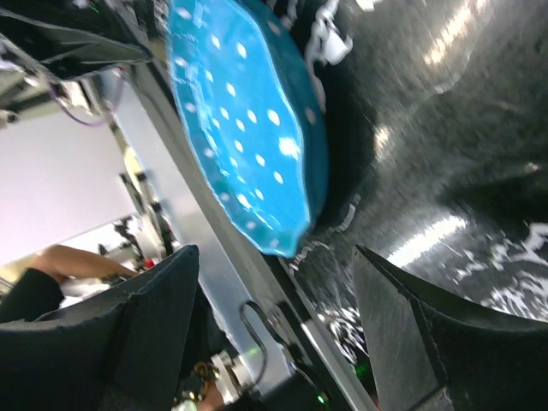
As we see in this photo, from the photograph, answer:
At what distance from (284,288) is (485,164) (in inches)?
10.15

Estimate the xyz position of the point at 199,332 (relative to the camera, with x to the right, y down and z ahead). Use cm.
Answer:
(-25.6, 40.4, 109.3)

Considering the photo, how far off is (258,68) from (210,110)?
0.10 m

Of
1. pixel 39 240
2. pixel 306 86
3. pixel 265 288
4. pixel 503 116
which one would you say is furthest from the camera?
pixel 39 240

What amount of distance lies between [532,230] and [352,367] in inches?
8.31

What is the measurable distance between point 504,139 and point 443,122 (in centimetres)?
2.2

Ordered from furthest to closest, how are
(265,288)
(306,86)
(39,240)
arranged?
(39,240), (265,288), (306,86)

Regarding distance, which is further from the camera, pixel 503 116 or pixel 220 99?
pixel 220 99

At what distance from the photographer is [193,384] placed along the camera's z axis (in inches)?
43.05

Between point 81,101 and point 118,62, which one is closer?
point 118,62

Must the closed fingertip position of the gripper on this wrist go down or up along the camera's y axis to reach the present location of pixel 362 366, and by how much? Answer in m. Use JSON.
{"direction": "down", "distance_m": 0.104}

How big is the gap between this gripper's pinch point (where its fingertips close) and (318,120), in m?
0.07

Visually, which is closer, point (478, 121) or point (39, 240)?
point (478, 121)

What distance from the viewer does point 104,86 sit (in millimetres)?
893

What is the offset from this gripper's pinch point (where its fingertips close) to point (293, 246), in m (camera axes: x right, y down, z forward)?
(0.012, 0.005, 0.070)

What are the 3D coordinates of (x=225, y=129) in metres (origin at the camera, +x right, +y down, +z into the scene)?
(-0.043, -0.066, 0.280)

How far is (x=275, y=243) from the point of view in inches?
10.09

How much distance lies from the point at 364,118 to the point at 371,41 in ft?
0.11

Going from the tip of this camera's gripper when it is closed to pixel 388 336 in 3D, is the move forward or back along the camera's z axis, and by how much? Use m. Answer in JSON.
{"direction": "back", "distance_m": 0.050}

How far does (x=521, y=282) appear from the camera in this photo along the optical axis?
12.1 cm

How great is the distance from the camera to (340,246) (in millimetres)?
219

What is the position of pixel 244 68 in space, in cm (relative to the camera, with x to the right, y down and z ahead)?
(-2.1, -9.0, 21.4)

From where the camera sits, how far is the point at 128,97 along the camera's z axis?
2.123ft

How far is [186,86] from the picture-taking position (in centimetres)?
29.4

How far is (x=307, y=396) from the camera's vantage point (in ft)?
1.05

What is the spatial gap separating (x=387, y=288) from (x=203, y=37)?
8.63 inches

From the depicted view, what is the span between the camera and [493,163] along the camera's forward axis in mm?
113
